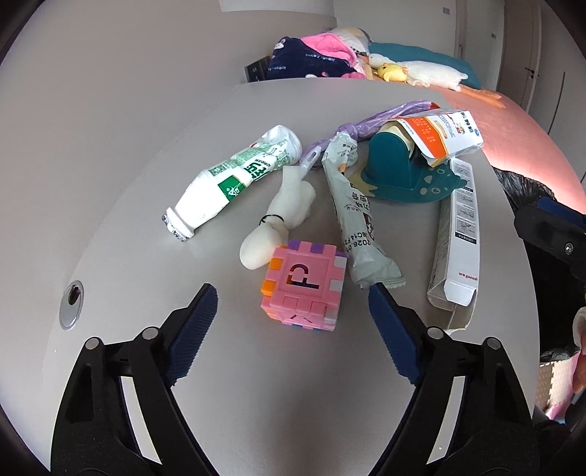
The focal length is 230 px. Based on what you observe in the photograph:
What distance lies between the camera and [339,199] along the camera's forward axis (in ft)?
0.471

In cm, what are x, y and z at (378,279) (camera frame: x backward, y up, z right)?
(-11.5, -2.5, 4.5)

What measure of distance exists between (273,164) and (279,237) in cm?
7.3

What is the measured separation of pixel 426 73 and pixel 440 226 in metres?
1.655

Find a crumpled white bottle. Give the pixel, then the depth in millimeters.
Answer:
(234, 179), 169 millimeters

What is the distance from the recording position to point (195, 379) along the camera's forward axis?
0.385 feet

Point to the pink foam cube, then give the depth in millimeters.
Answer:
(304,287), 112 millimeters

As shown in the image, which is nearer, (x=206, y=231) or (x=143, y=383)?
(x=143, y=383)

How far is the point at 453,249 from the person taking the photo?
120mm

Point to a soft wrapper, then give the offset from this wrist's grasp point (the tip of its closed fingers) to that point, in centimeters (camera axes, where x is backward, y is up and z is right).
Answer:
(360, 234), offset (0.7, 3.4, 3.8)

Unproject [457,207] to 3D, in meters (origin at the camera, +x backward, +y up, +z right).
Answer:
(-0.139, 0.020, 0.125)

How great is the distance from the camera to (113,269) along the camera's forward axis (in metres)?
0.180

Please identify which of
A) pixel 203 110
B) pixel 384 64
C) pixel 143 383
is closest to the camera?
pixel 143 383

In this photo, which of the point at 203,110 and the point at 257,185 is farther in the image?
the point at 203,110

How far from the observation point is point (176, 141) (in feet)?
1.073

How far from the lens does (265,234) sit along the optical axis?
138 mm

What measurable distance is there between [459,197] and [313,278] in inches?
5.35

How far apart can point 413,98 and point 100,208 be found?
21.52 inches

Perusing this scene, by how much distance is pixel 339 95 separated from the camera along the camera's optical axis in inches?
13.68

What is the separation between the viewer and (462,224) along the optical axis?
0.427ft
